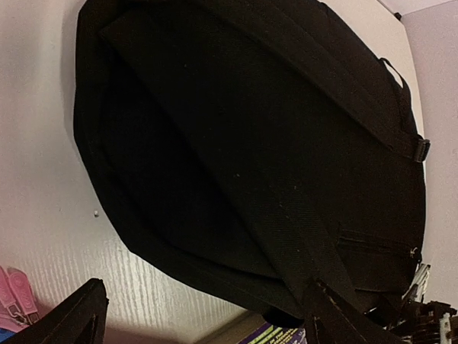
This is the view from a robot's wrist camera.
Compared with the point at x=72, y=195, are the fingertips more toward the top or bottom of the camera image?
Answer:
bottom
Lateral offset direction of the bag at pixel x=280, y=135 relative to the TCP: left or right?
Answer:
right
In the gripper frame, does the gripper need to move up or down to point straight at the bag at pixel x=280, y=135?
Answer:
up
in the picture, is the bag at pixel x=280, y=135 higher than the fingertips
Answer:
yes
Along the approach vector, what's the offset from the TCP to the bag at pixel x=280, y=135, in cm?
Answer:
9.6 centimetres
